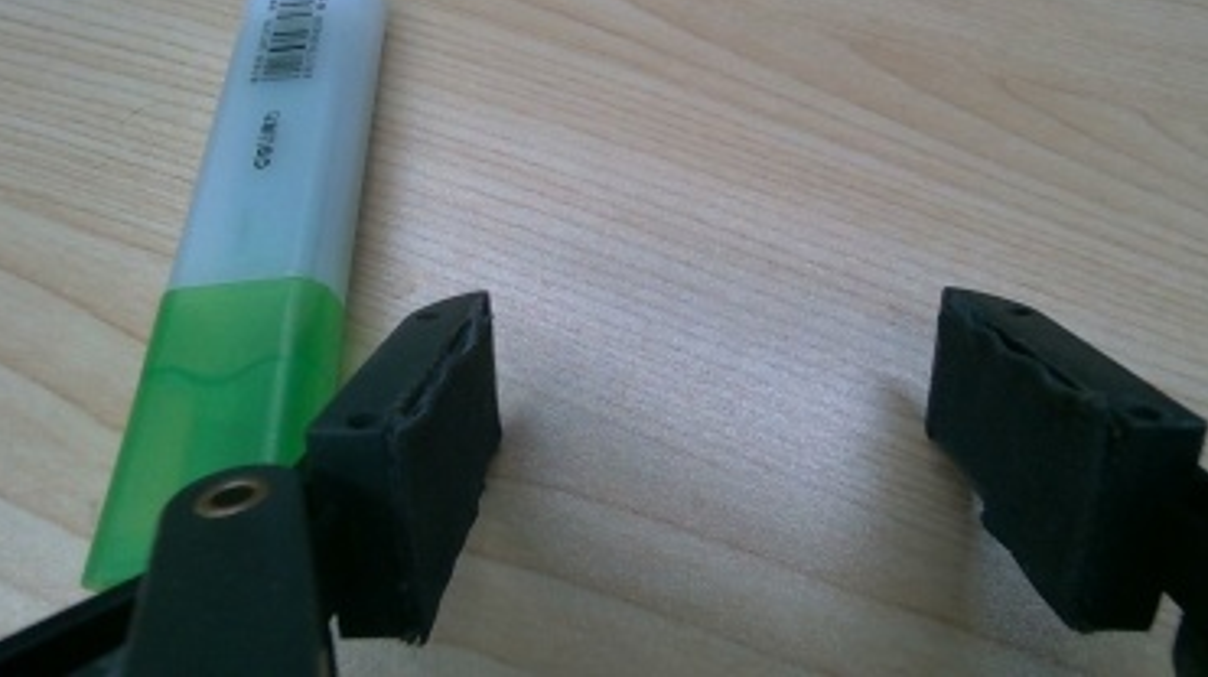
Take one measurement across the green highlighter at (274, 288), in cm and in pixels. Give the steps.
Actual size: about 2.5 cm
Edge pixels: (176, 261), (342, 308)
Size in the image = sqrt((342 - 176)^2 + (308 - 261)^2) = 173 px
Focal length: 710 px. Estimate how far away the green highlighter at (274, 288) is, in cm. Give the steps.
Distance = focal length * actual size / size in the image = 710 * 2.5 / 173 = 10.3 cm
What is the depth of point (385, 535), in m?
0.063
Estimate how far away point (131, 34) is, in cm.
15.2
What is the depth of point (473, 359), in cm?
8.1
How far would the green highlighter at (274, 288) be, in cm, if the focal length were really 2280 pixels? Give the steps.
Distance = focal length * actual size / size in the image = 2280 * 2.5 / 173 = 32.9 cm
